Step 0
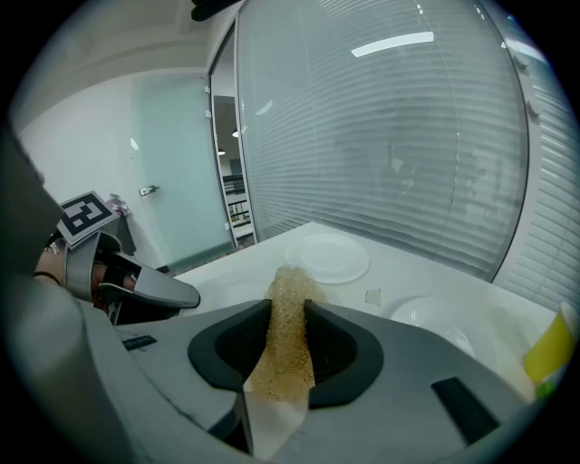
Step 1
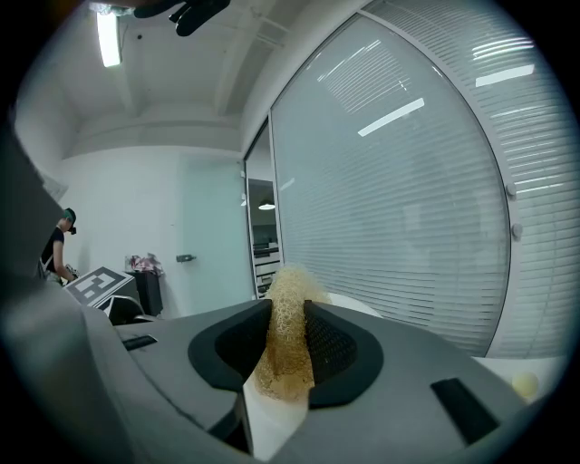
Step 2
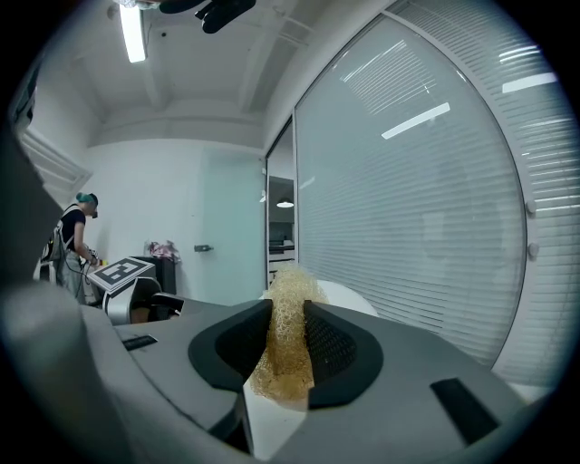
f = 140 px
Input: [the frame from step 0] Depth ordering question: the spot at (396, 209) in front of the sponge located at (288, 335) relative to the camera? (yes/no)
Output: no
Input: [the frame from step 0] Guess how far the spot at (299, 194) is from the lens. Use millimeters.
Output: 522
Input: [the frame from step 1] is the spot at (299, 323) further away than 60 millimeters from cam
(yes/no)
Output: yes
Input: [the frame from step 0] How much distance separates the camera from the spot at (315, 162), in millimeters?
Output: 414
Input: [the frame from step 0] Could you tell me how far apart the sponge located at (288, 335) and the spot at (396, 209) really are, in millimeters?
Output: 347
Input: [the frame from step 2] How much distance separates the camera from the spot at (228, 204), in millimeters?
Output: 1711
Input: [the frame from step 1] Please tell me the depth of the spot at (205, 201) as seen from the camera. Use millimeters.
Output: 1579
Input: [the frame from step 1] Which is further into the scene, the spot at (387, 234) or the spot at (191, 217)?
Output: spot at (191, 217)
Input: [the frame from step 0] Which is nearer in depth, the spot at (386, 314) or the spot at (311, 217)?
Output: spot at (386, 314)
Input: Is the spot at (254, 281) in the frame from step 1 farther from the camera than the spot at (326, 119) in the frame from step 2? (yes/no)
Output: yes
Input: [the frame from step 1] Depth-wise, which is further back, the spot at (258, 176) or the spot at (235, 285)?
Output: spot at (258, 176)
